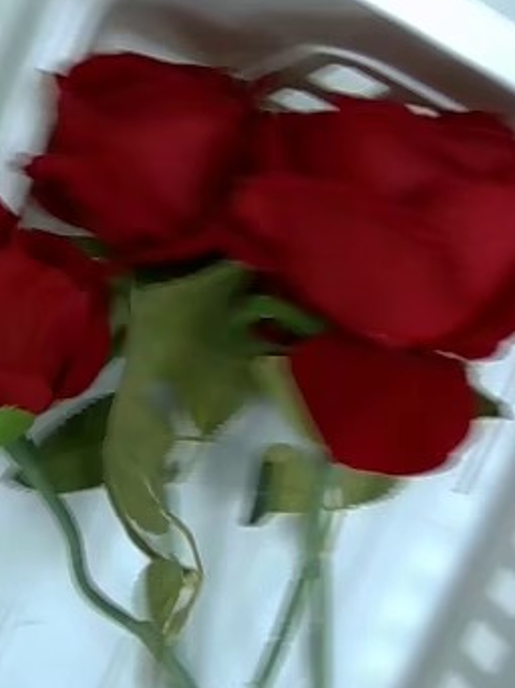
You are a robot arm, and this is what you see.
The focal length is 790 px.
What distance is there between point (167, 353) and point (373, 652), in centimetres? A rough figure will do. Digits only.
19
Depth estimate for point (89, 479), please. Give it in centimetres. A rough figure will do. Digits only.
28
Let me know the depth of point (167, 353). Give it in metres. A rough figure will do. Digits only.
0.23
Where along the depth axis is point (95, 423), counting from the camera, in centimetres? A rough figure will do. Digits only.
28
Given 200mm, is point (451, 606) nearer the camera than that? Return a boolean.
False
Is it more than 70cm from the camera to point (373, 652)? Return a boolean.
False
